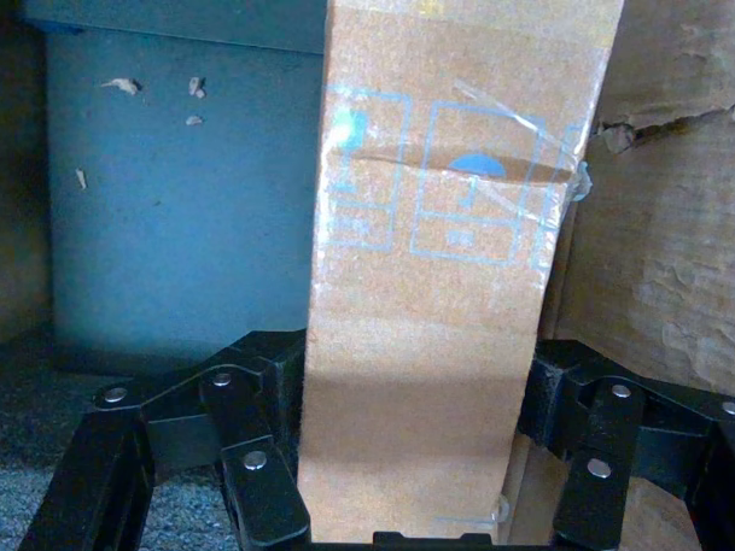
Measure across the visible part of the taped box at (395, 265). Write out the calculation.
Real size: about 5.2 cm
Endpoints: (314, 260), (548, 275)
Size in pixels = sqrt((548 - 314)^2 + (275 - 260)^2) = 234 px
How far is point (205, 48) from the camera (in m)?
0.245
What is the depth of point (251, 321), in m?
0.289
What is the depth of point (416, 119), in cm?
10.6
